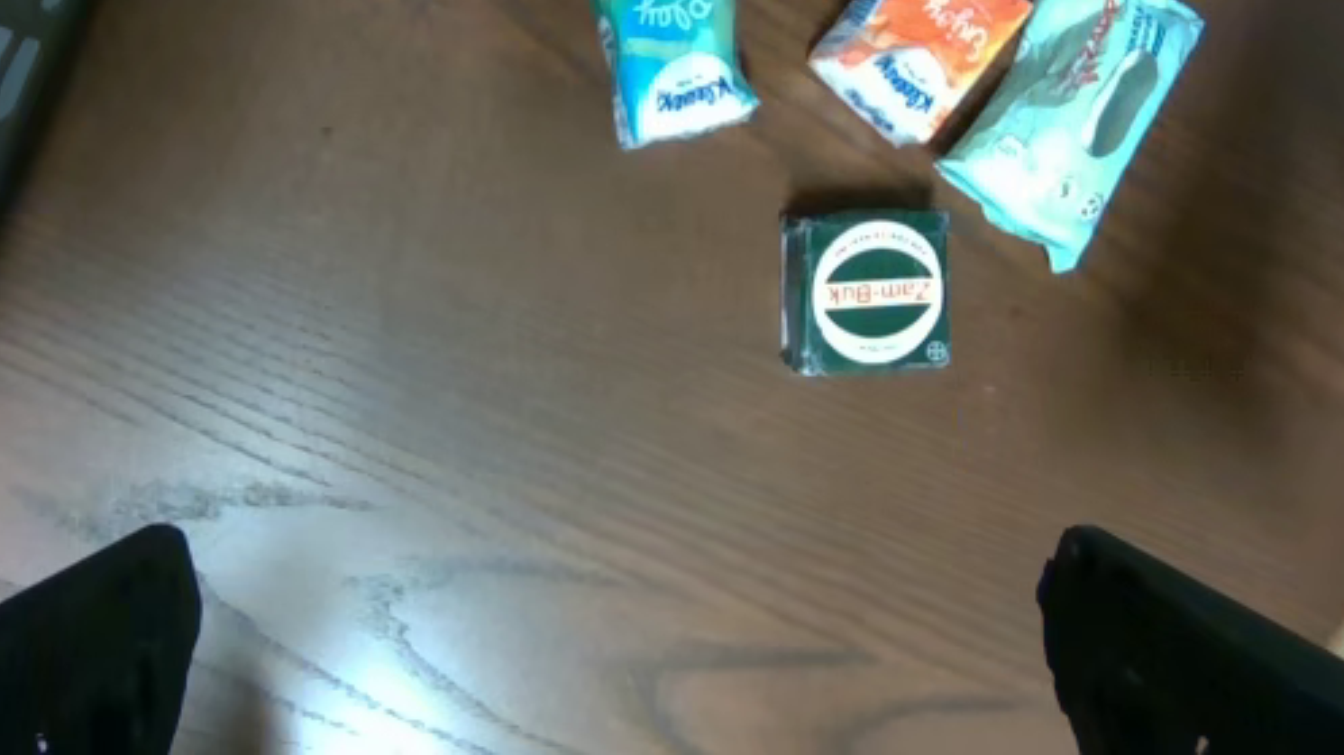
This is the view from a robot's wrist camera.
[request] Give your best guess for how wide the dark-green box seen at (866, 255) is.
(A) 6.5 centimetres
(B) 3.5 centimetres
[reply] (A)
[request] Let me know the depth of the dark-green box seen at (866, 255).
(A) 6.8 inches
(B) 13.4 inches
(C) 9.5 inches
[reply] (B)
